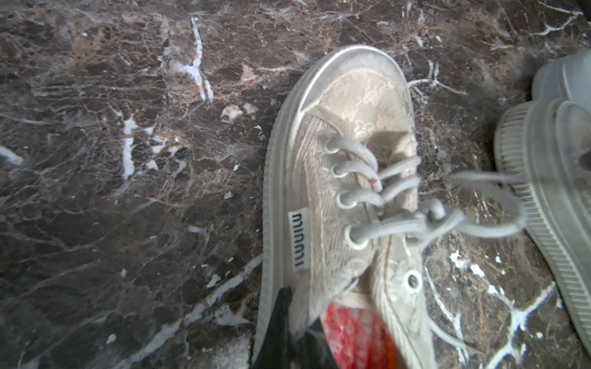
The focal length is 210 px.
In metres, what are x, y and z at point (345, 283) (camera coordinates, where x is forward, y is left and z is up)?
(0.073, -0.019, -0.035)

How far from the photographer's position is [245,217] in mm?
143

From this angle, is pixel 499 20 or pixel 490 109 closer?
pixel 490 109

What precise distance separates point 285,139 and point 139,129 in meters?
0.10

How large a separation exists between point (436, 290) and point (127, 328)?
21.5 cm

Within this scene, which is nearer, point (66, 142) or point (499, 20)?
point (66, 142)

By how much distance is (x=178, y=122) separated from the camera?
0.481 ft

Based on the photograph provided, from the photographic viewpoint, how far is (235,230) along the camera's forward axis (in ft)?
0.46

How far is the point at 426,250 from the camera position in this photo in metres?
0.17

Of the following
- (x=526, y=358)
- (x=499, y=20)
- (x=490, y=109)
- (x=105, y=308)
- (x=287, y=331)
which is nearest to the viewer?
(x=287, y=331)

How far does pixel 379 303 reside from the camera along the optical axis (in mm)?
79

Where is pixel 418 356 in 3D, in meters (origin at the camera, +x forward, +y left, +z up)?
(0.078, -0.048, -0.063)

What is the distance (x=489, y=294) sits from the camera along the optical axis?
179 mm

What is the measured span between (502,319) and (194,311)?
24.7cm

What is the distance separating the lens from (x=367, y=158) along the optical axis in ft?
0.33

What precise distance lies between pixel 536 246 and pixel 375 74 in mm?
237

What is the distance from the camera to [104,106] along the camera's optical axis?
13.7cm
